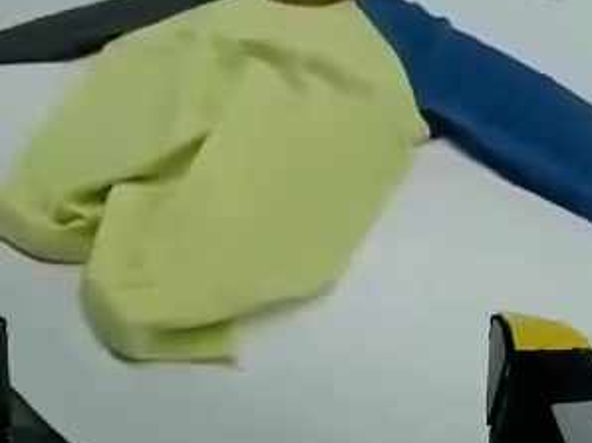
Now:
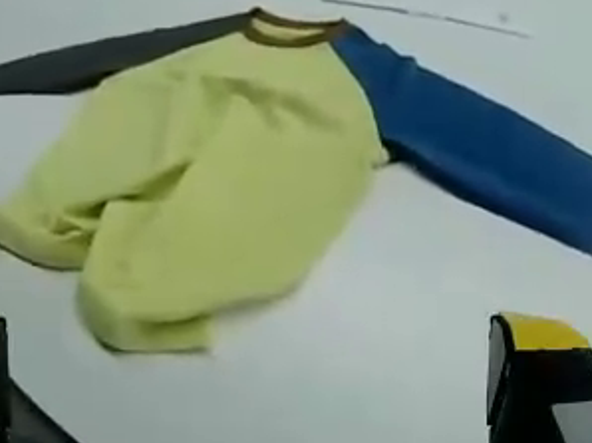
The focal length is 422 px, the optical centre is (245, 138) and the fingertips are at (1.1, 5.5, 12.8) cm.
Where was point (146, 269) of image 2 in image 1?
[159, 264]
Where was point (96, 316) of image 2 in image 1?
[104, 319]
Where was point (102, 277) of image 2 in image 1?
[110, 273]
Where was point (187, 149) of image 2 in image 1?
[202, 122]
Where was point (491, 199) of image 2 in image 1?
[538, 181]
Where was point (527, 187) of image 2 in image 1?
[572, 168]
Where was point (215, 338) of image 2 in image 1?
[240, 345]
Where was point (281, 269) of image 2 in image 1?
[313, 264]
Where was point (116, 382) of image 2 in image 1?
[126, 392]
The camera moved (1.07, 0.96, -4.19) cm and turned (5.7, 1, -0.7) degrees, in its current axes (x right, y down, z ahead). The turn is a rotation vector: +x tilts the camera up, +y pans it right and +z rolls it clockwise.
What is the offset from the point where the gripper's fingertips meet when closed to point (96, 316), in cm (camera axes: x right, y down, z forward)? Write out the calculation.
Same point in image 1: (104, 319)
Lens distortion: large, but it mostly cancels out here
Without the rotation = (104, 319) rotated by (-5.7, -1, 0.7) degrees = (86, 371)
Shift in y = 371 - 316 = 55 px
Pixels from centre = 371 - 138 = 233 px
Depth = (focal length * move down - pixels from centre * move ahead) / shift = (422 * 0.96 - 233 * (-4.19)) / 55 = (405.12 - (-976.27)) / 55 = 1381.39 / 55 = 25.1 cm
Right of the camera ≈ -10.0 cm
Down from the camera ≈ 11.9 cm
Offset = (right, down, depth) - fingertips = (-10.0, 11.9, 25.1) - (1.1, 5.5, 12.8) = (-11.1, 6.4, 12.3) cm
Between the fingers? no
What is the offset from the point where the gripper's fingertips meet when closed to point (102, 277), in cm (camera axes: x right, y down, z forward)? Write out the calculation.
Same point in image 1: (110, 273)
Lens distortion: large, but it mostly cancels out here
Without the rotation = (110, 273) rotated by (-5.7, -1, 0.7) degrees = (95, 320)
Shift in y = 320 - 277 = 43 px
Pixels from centre = 320 - 138 = 182 px
Depth = (focal length * move down - pixels from centre * move ahead) / shift = (422 * 0.96 - 182 * (-4.19)) / 43 = (405.12 - (-762.58)) / 43 = 1167.7 / 43 = 27.2 cm
Right of the camera ≈ -10.1 cm
Down from the camera ≈ 9.7 cm
Offset = (right, down, depth) - fingertips = (-10.1, 9.7, 27.2) - (1.1, 5.5, 12.8) = (-11.2, 4.2, 14.4) cm
Between the fingers? no
